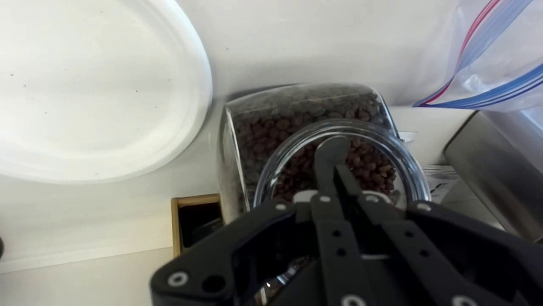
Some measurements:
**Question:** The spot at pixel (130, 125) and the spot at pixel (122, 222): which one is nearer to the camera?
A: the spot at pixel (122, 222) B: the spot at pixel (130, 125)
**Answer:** B: the spot at pixel (130, 125)

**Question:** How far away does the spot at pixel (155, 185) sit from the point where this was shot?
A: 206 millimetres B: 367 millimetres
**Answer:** B: 367 millimetres

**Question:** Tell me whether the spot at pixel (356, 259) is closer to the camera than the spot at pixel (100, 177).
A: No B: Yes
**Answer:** B: Yes

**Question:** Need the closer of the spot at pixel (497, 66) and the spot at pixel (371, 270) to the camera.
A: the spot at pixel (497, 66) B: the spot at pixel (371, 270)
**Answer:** B: the spot at pixel (371, 270)

